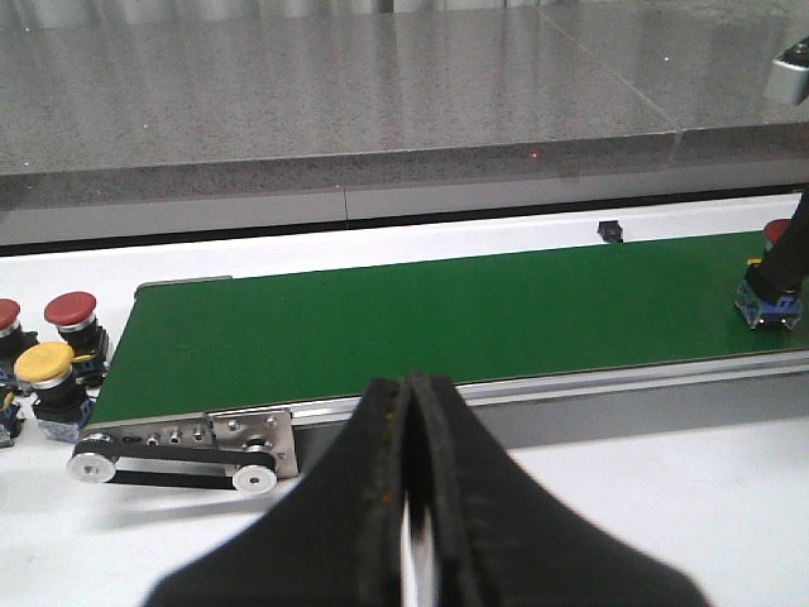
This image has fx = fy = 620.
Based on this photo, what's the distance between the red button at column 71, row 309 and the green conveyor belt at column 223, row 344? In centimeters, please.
13.3 cm

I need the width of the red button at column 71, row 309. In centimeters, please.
3.7 cm

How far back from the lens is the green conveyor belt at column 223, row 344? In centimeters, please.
45.3 cm

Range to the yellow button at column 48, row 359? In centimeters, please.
43.8 cm

